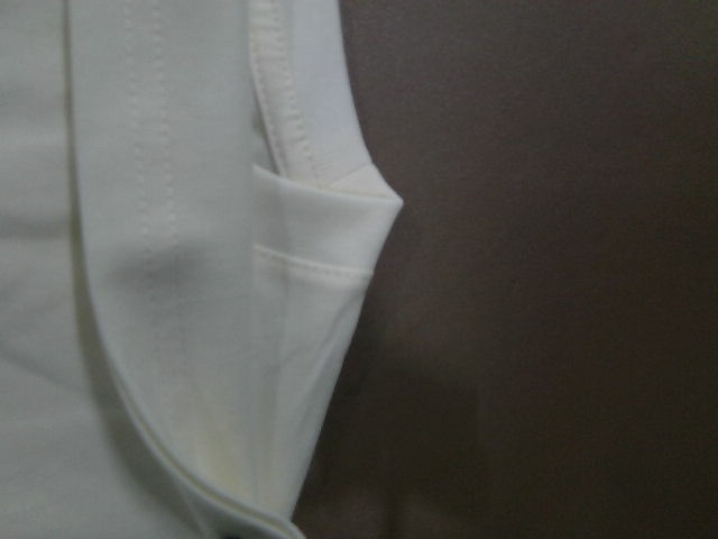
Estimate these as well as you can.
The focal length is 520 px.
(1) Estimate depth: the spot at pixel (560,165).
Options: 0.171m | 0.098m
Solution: 0.171m
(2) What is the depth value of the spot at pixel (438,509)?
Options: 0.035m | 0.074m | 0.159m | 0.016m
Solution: 0.159m
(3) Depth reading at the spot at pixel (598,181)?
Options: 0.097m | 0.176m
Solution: 0.176m
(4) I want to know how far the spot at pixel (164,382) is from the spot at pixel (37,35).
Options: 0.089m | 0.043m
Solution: 0.089m
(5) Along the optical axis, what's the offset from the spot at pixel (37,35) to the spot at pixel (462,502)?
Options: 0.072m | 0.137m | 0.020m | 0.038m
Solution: 0.038m
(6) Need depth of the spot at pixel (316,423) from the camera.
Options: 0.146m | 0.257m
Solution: 0.146m
